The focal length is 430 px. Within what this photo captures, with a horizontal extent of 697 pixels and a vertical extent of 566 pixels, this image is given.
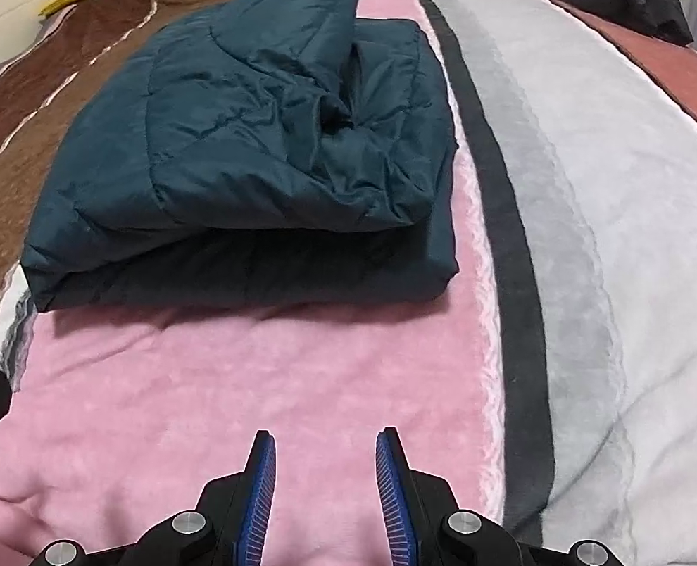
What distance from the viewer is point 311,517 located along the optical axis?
0.625 ft

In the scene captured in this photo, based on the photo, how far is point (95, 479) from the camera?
20.3cm

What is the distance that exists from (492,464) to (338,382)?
96 millimetres

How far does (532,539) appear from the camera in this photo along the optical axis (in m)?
0.171

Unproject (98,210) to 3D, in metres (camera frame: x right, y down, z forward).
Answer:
(-0.132, -0.043, 0.201)

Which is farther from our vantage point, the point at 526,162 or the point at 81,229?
the point at 526,162

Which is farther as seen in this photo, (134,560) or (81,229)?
(81,229)

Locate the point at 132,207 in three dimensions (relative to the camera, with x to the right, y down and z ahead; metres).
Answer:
(-0.108, -0.041, 0.196)

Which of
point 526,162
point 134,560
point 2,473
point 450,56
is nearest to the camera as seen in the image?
point 134,560

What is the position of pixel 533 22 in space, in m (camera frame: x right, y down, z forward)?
(0.327, -0.472, 0.607)

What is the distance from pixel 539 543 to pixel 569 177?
11.00 inches

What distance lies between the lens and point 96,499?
0.643ft

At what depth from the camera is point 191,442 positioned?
21.6cm

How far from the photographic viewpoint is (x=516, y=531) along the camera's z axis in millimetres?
175

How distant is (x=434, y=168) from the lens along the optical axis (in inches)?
8.45

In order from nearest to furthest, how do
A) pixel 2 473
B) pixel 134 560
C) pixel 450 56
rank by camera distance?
pixel 134 560, pixel 2 473, pixel 450 56

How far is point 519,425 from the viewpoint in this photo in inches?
8.29

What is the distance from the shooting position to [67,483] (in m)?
0.201

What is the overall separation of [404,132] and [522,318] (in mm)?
131

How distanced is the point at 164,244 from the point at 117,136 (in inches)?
2.88

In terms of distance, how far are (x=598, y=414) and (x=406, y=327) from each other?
0.416ft

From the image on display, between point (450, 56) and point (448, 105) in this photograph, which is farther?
point (450, 56)

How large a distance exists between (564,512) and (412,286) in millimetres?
149
